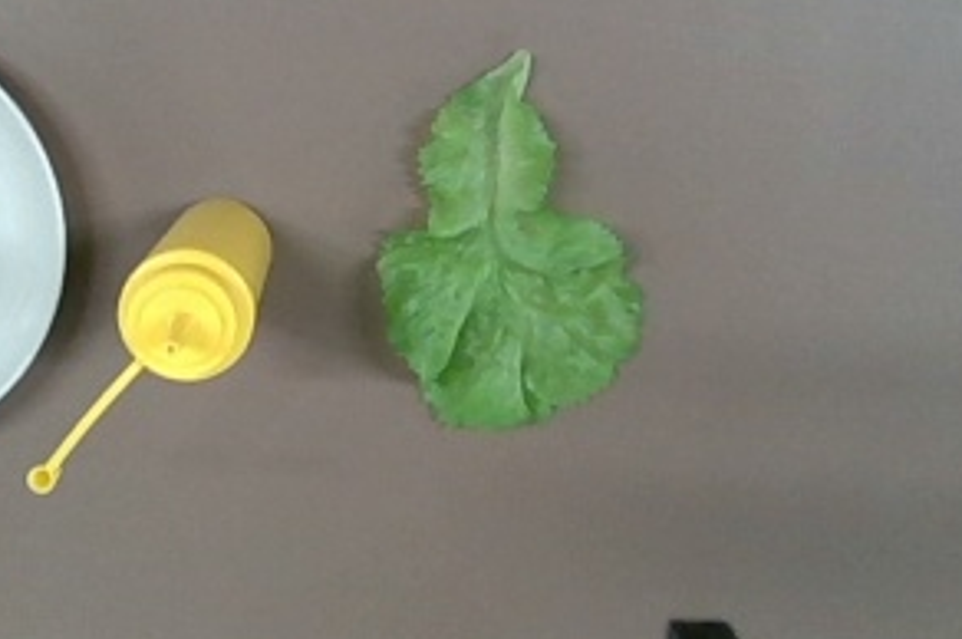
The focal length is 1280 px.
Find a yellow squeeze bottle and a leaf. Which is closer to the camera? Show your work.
Yellow squeeze bottle: pixel (192, 298), depth ≈ 43.8 cm
Leaf: pixel (515, 304), depth ≈ 57.8 cm
Comparison: 43.8 < 57.8
Closer to the camera: yellow squeeze bottle
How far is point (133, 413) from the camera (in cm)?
59.6
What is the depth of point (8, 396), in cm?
59.4
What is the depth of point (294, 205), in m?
0.585
